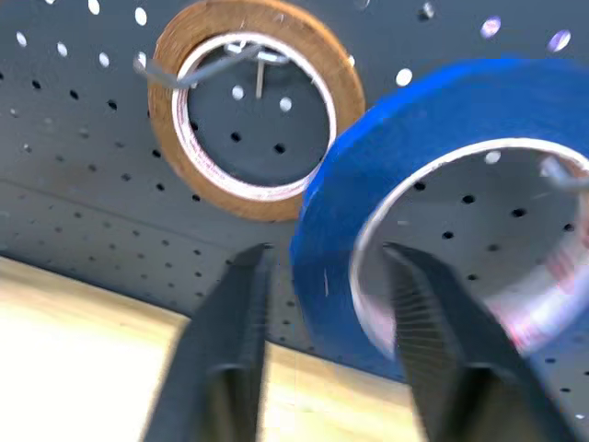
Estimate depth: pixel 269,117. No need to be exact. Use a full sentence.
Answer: The range from the camera to pixel 269,117 is 17 cm.
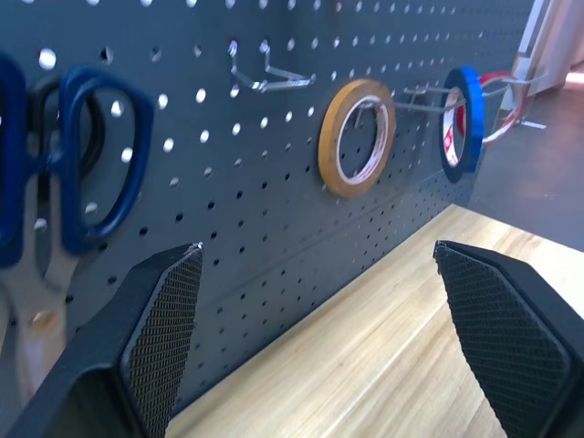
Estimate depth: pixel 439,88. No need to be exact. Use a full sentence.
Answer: The range from the camera to pixel 439,88 is 39 cm.
